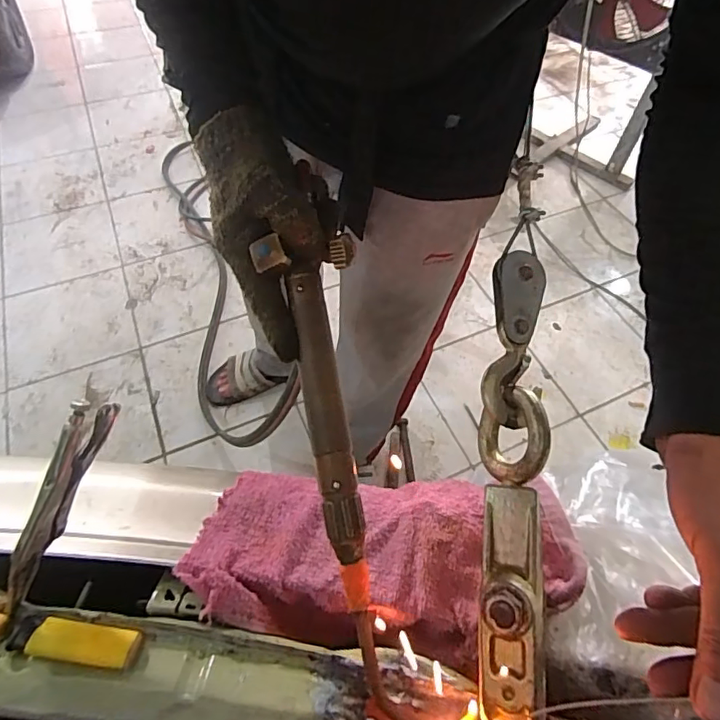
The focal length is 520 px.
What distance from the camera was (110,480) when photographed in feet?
1.629

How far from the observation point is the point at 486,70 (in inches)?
15.76

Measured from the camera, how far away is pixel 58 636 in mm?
380

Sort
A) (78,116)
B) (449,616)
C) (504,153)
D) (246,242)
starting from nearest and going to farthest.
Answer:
(246,242), (449,616), (504,153), (78,116)

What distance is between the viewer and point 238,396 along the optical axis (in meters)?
1.241

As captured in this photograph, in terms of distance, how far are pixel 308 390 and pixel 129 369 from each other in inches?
45.00

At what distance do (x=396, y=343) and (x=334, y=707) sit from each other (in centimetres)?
43.6

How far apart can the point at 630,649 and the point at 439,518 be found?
155mm

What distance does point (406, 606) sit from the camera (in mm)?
424

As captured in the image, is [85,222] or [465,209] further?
[85,222]

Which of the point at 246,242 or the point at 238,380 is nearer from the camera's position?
the point at 246,242

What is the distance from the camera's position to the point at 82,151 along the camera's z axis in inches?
74.26

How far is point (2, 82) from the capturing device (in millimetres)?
2176

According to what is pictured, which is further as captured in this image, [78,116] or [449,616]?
[78,116]

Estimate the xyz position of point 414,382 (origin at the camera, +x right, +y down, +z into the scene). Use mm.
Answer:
(96, 33, 898)

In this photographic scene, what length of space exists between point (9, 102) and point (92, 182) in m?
0.790

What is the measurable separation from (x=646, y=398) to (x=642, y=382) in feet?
0.158

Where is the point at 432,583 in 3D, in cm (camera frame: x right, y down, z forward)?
(5.7, 17.1, 42.6)

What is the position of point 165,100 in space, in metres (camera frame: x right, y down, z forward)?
(-0.816, -1.096, 2.072)

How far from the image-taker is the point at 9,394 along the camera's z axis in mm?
1345

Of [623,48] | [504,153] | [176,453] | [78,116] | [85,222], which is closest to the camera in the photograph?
[504,153]

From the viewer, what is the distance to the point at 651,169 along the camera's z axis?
31.8cm

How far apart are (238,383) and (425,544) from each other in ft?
2.899
